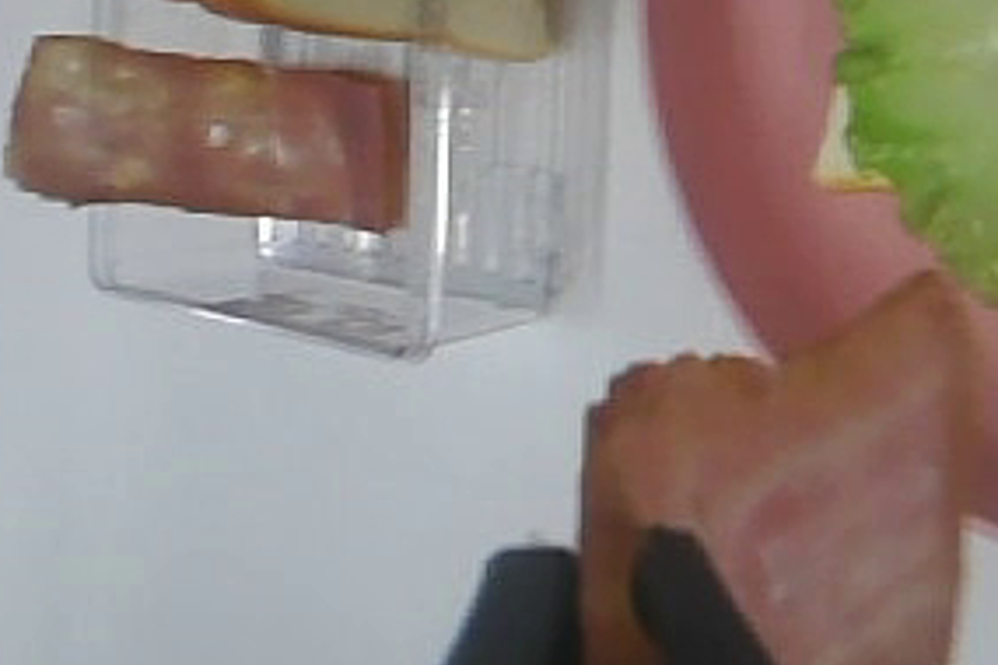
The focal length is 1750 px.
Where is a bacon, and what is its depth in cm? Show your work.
Position in the image: (250, 138)
Edge pixels: (202, 212), (219, 59)
Apparent span = sqrt((219 - 202)^2 + (212 - 59)^2) = 154 px
Real span ≈ 4.1 cm
Distance from the camera = focal length * real span / apparent span = 1750 * 4.1 / 154 = 46.6 cm
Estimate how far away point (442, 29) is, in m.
0.381
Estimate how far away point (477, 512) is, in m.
0.443
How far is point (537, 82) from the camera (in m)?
0.419
